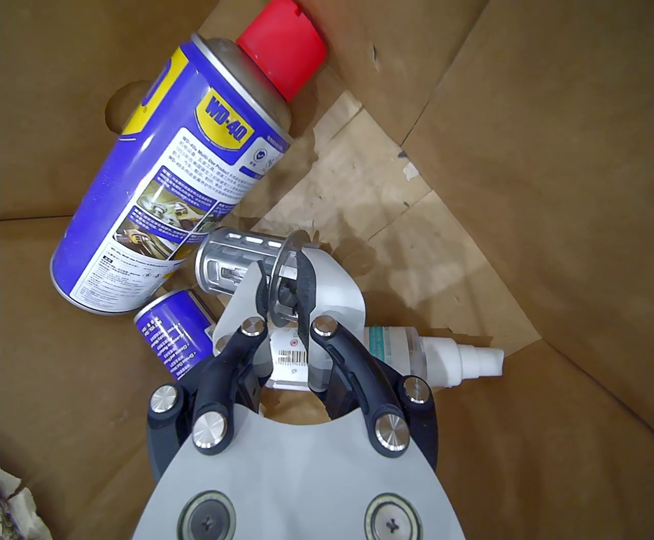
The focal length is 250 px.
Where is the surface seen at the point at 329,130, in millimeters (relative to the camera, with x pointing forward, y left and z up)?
(150, -13, 85)

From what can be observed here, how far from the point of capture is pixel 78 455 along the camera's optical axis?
0.437 ft

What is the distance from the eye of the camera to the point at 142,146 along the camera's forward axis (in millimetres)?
113

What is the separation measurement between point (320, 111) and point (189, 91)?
7.7 centimetres

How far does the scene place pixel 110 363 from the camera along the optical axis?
16.8 cm

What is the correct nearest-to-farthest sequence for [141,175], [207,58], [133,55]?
[207,58]
[141,175]
[133,55]

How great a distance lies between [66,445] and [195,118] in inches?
7.40

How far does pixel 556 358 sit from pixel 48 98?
12.84 inches

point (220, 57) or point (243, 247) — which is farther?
point (243, 247)

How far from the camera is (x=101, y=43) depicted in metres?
0.125

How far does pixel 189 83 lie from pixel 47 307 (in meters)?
0.170

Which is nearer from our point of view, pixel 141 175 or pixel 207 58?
pixel 207 58

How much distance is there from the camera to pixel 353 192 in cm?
15.5

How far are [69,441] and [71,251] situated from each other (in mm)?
108

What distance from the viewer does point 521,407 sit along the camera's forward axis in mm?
127

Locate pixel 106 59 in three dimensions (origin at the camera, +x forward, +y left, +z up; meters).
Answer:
(0.135, 0.117, 0.122)

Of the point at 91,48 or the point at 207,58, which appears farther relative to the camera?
the point at 91,48

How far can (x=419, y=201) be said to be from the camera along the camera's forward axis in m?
0.146

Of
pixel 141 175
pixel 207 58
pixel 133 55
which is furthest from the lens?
pixel 133 55

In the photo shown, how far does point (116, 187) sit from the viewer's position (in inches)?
4.79

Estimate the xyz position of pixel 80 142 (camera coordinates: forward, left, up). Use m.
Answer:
(0.165, 0.156, 0.087)

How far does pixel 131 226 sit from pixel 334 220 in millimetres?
115

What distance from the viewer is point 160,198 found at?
0.123 meters
